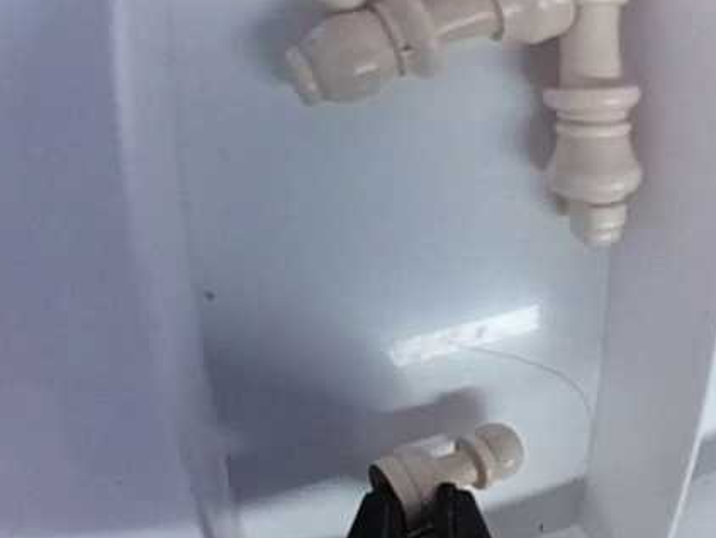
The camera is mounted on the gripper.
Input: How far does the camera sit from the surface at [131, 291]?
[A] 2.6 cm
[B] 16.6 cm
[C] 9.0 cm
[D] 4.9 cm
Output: C
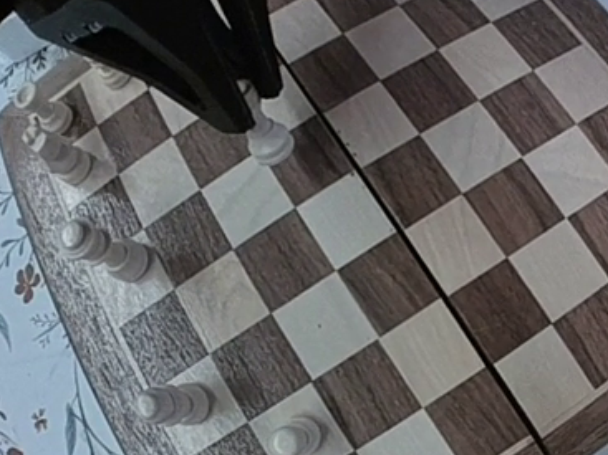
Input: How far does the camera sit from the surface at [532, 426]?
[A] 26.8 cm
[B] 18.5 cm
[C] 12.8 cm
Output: B
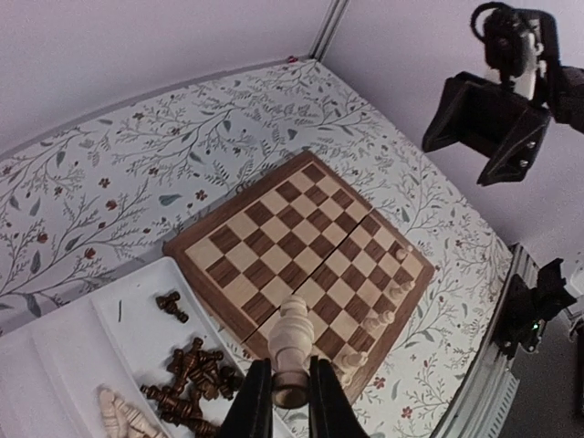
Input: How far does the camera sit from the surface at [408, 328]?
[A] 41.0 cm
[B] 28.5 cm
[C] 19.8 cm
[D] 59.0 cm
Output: A
